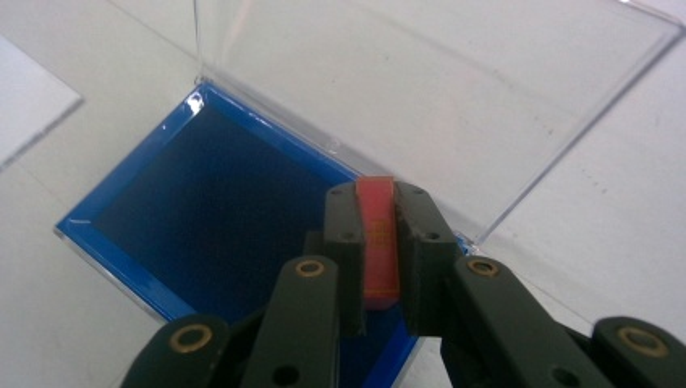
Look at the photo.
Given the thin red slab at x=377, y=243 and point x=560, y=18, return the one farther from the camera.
point x=560, y=18
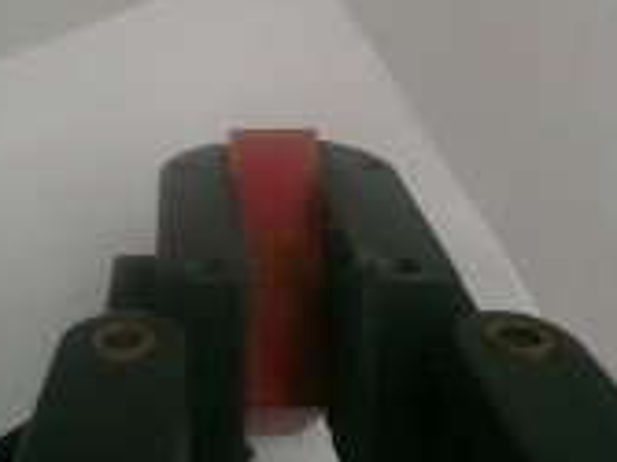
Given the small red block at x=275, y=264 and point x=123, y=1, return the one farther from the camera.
point x=123, y=1
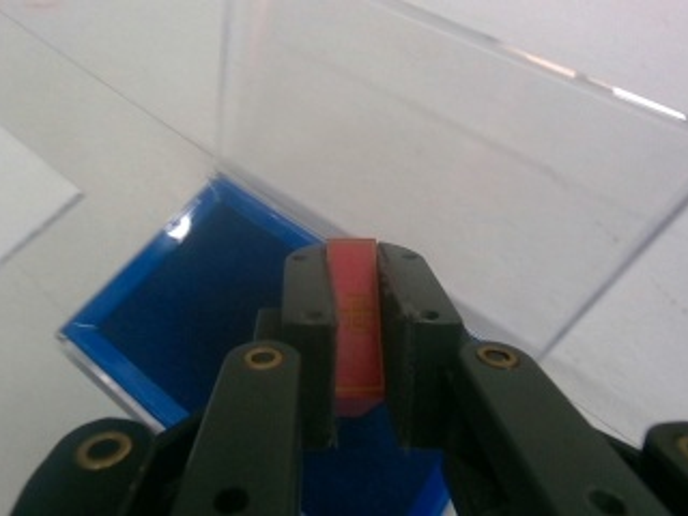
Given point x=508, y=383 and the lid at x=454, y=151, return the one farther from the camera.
the lid at x=454, y=151
